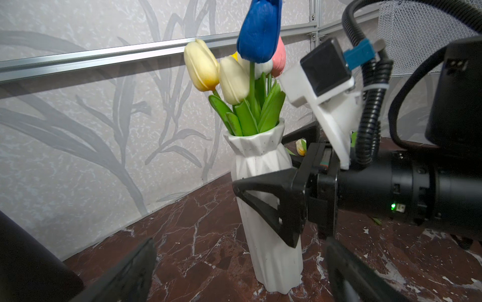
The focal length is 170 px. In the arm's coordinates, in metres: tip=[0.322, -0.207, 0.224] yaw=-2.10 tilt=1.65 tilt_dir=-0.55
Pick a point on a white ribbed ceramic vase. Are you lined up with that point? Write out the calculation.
White ribbed ceramic vase: pixel (261, 156)
Where the gripper would land, going straight down: below the image
Offset right in the image ≈ 0.027 m
Offset up in the image ≈ 0.103 m
Image right, in the arm's axes = (cos(yaw), sin(yaw)) = (cos(-2.10), sin(-2.10)) = (-0.505, -0.863)
Image up, in the arm's axes = (-sin(yaw), cos(yaw)) = (0.863, -0.505)
Move = offset right × image right + offset up × image up = 0.027 × (-0.505, -0.863) + 0.103 × (0.863, -0.505) = (0.075, -0.075) m
New position = tip + move = (0.322, -0.207) + (0.075, -0.075) = (0.397, -0.282) m
Length of the move = √(0.075² + (-0.075)²) = 0.106 m
Lined up (within 0.02 m)? 0.106 ≥ 0.02, so no
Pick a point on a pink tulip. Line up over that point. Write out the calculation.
Pink tulip: pixel (280, 59)
Where the gripper would land, going straight down: below the image
Offset right in the image ≈ 0.064 m
Offset up in the image ≈ 0.127 m
Image right, in the arm's axes = (cos(yaw), sin(yaw)) = (cos(-2.10), sin(-2.10)) = (-0.505, -0.863)
Image up, in the arm's axes = (-sin(yaw), cos(yaw)) = (0.863, -0.505)
Move = offset right × image right + offset up × image up = 0.064 × (-0.505, -0.863) + 0.127 × (0.863, -0.505) = (0.077, -0.119) m
New position = tip + move = (0.322, -0.207) + (0.077, -0.119) = (0.399, -0.326) m
Length of the move = √(0.077² + (-0.119)²) = 0.142 m
Lined up before the move (within 0.02 m)? 0.142 ≥ 0.02, so no
